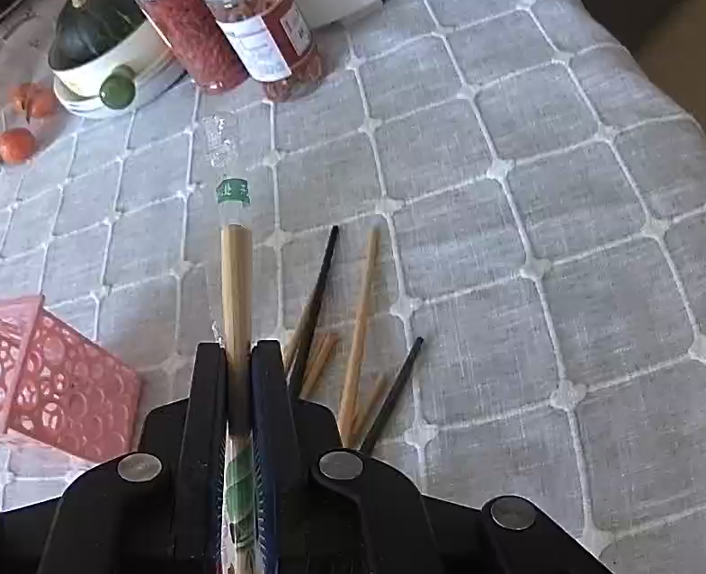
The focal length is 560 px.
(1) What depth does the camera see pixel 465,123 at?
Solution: 0.339m.
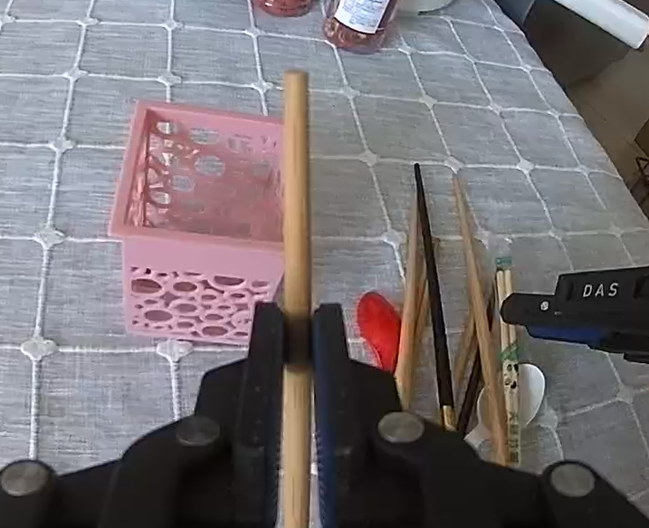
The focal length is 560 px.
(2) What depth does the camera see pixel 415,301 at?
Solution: 0.331m.
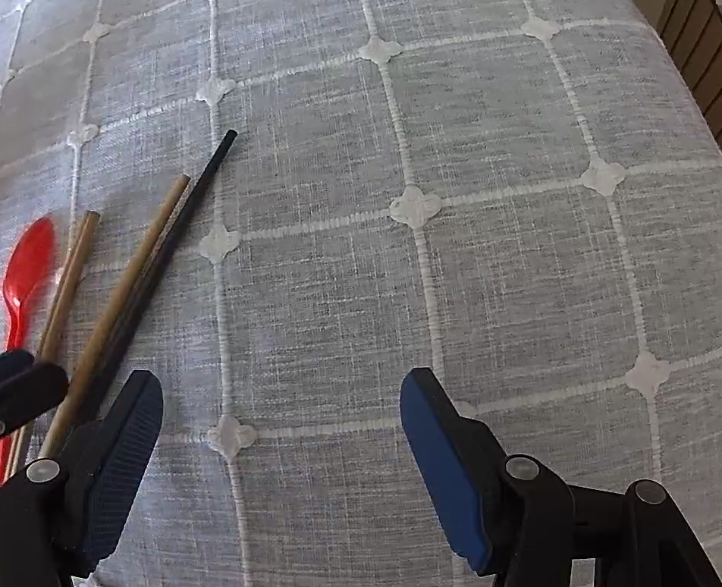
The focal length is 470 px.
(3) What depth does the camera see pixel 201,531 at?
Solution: 0.145m.
